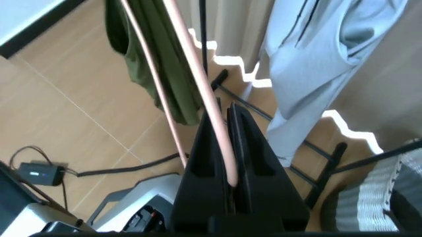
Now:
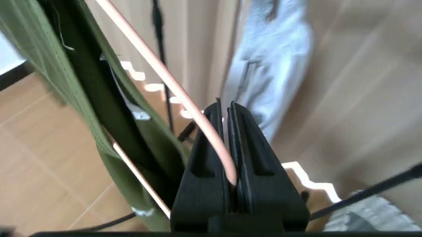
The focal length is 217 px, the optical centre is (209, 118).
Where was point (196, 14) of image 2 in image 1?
out of view
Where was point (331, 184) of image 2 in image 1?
[372, 135]
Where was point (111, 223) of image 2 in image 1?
[151, 163]
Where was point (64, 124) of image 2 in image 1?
[98, 70]
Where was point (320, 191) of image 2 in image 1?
[361, 141]
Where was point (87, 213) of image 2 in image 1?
[128, 154]
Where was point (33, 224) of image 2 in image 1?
[82, 162]
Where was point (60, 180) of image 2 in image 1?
[101, 124]
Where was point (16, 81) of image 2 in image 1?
[47, 28]
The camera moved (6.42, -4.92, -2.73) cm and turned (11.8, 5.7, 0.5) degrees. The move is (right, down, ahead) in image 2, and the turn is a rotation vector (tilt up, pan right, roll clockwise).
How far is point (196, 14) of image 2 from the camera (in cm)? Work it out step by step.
Match in image 1: out of view, so can't triangulate
Depth by eye: about 74.3 cm
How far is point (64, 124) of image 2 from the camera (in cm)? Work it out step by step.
Match in image 1: (98, 70)
Lens distortion: small
Without the rotation = (98, 70) rotated by (-11.8, -5.7, -0.5) degrees = (72, 115)
Disparity in y = 115 - 124 = -9 px, too small to triangulate
Depth by eye: about 124.3 cm
